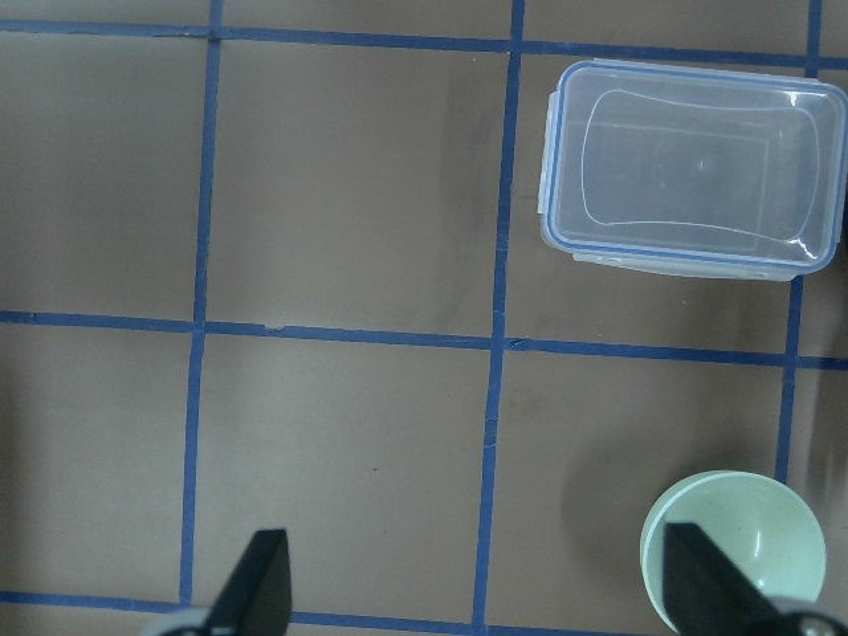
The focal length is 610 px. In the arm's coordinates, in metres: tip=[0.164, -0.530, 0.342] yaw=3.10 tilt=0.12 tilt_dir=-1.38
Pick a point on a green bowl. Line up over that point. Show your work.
Green bowl: pixel (755, 517)
Spot straight below the gripper: (455, 398)
Offset right in the picture ≈ 0.239 m
Offset up in the picture ≈ -0.098 m
Picture right, in the arm's axes = (cos(yaw), sin(yaw)) = (cos(3.10), sin(3.10)) = (-0.999, 0.042)
Picture up, in the arm's axes = (-sin(yaw), cos(yaw)) = (-0.042, -0.999)
Move = offset right · picture right + offset up · picture up = 0.239 · (-0.999, 0.042) + (-0.098) · (-0.042, -0.999) = (-0.235, 0.108) m
Goal = tip + move = (0.164, -0.530) + (-0.235, 0.108) = (-0.071, -0.422) m
Length of the move = √((-0.235)² + 0.108²) = 0.259 m
Lined up before moving (within 0.02 m)? 0.259 ≥ 0.02, so no
